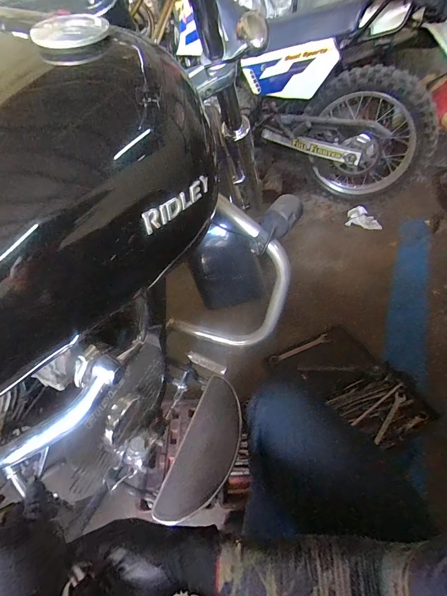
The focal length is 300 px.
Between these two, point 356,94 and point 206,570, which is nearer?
point 206,570

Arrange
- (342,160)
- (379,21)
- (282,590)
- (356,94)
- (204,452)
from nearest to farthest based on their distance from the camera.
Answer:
(282,590) < (204,452) < (379,21) < (356,94) < (342,160)

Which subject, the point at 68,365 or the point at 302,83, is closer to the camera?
the point at 68,365

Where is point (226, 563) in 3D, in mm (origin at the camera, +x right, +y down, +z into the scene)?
(4, 293, 334)

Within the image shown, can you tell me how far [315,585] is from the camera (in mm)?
310

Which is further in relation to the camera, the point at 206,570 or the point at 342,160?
the point at 342,160

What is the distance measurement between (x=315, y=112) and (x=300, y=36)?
30.5cm

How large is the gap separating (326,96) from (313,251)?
2.367 feet

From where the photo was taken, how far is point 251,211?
3.553ft

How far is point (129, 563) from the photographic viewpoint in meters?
0.32

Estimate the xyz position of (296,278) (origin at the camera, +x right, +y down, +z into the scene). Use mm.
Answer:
(311, -84, 1299)

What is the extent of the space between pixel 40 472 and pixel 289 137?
1.65 m

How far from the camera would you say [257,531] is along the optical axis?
561 millimetres

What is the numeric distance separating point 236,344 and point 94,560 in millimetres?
472

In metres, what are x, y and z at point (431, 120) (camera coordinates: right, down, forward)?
(0.807, -0.689, 1.178)

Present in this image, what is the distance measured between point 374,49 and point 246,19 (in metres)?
1.03

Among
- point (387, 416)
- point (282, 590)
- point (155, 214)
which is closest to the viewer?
point (155, 214)

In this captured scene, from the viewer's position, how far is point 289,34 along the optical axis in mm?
1335

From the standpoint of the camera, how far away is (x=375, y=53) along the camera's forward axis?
1.22 metres

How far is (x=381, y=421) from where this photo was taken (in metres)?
0.84

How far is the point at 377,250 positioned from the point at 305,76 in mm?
811

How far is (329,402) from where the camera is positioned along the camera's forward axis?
0.87 m

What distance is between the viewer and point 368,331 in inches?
52.06
